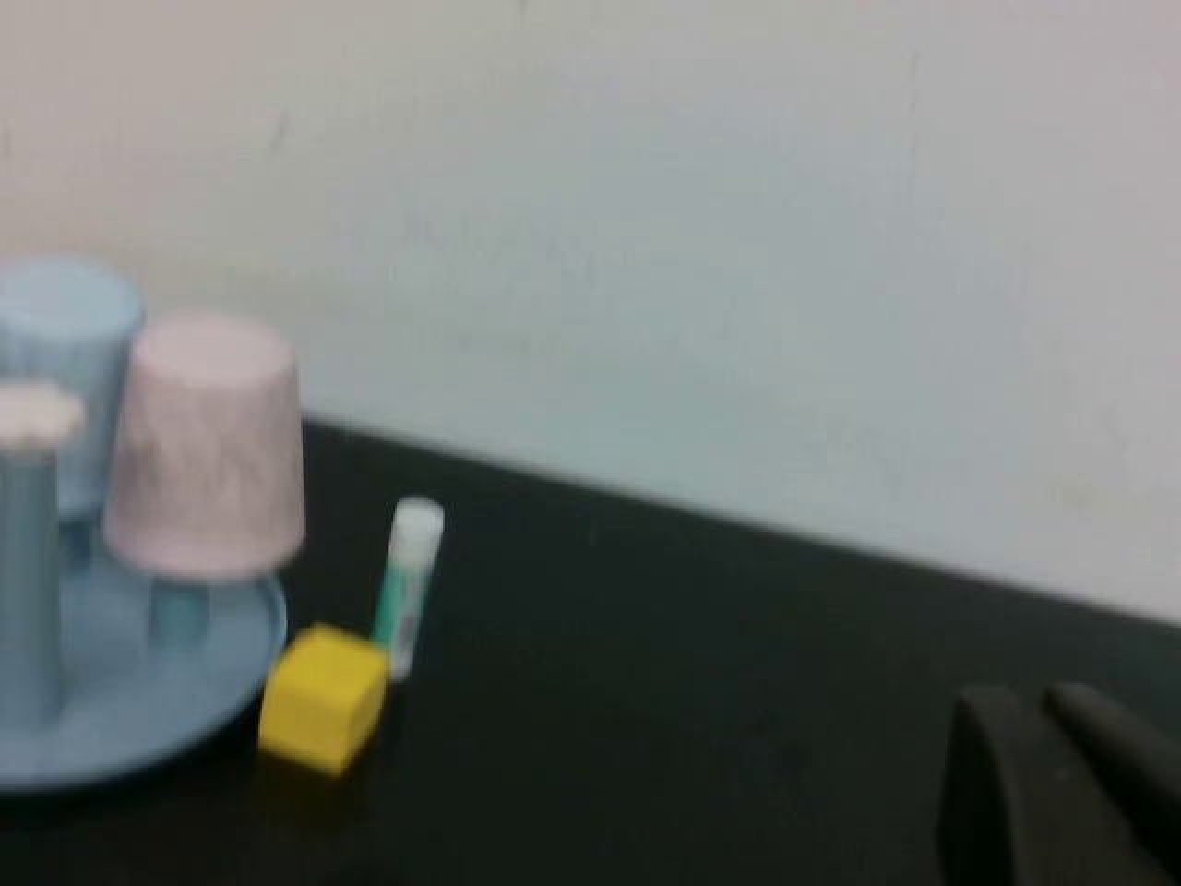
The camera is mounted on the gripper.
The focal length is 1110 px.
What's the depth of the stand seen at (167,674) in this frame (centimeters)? around 39.4 cm
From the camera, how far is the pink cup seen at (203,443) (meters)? around 0.355 m
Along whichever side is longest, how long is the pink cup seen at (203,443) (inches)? around 3.6 in
